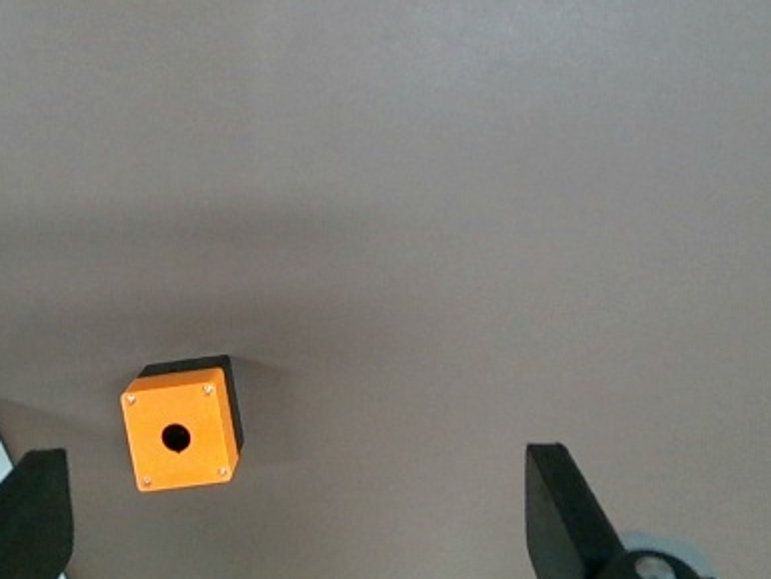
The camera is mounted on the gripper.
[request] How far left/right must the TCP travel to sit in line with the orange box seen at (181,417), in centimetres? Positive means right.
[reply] -11.0
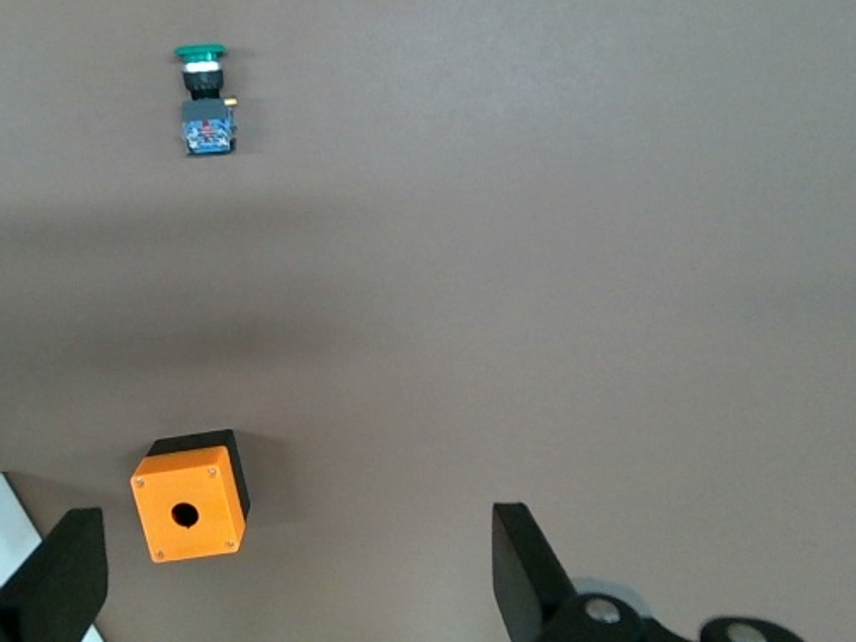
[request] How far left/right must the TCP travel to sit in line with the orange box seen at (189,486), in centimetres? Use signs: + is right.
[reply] -10.6
